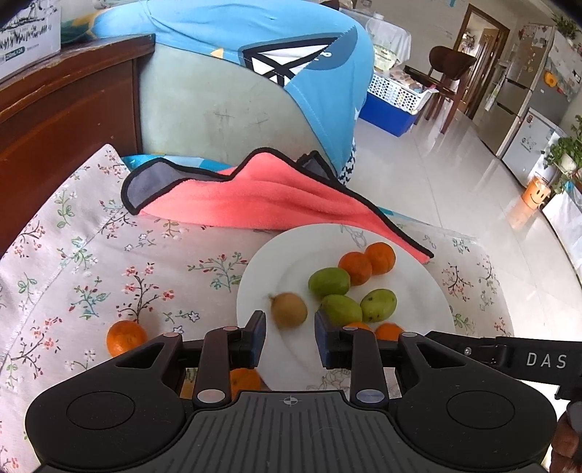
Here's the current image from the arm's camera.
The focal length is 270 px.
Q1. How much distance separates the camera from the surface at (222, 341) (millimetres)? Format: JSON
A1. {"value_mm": 93}

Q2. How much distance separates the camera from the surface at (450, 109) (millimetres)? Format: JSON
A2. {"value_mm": 1833}

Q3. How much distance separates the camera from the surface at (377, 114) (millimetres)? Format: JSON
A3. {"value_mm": 1494}

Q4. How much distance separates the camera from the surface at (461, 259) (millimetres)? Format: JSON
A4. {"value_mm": 327}

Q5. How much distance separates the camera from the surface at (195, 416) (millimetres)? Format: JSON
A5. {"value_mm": 50}

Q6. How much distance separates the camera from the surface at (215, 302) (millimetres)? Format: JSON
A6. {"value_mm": 215}

